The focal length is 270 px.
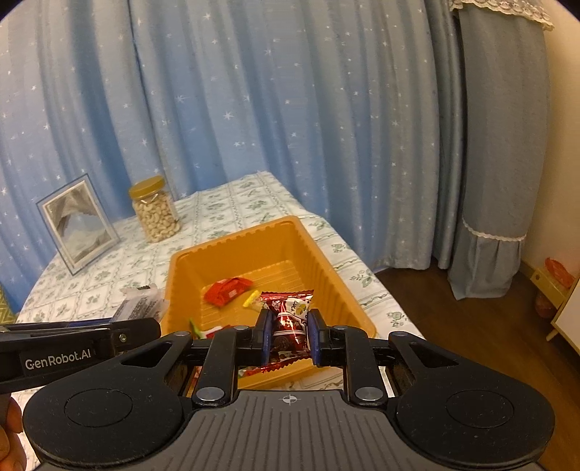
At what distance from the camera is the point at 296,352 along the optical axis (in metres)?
0.12

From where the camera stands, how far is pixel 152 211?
566mm

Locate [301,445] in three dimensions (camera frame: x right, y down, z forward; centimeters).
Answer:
(0.2, 3.7, 4.2)

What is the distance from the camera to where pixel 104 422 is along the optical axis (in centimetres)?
3.9

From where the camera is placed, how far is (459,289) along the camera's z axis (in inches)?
47.01

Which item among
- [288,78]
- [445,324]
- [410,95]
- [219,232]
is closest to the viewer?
[219,232]

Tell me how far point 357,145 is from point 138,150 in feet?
2.48

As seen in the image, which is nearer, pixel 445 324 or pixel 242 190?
pixel 242 190

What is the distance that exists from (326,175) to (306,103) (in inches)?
11.87

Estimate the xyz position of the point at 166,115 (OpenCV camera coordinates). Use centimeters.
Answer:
(-38.6, -42.7, 71.6)

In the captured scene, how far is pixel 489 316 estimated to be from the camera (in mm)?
1041

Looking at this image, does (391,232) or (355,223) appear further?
(391,232)

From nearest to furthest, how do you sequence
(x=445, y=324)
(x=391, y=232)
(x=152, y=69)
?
1. (x=152, y=69)
2. (x=445, y=324)
3. (x=391, y=232)

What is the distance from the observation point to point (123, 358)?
0.07 metres

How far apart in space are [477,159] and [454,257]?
53.5cm

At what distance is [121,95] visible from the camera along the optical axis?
604 mm

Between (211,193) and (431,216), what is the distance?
1022 millimetres

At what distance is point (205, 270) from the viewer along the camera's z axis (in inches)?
16.64

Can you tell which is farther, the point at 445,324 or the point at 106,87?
the point at 445,324

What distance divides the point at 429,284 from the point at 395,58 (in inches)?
44.25

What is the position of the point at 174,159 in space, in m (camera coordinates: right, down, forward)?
(-0.374, -0.301, 0.800)

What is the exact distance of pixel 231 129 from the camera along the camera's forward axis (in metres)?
0.81

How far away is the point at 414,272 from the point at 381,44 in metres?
1.17
